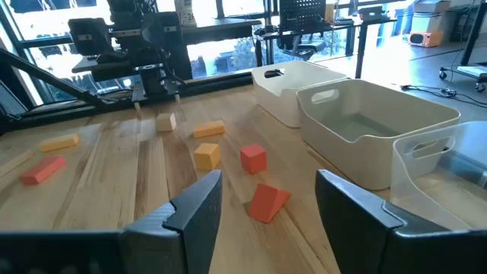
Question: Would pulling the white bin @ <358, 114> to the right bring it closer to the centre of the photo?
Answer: No.

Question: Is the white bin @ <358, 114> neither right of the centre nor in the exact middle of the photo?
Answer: No.

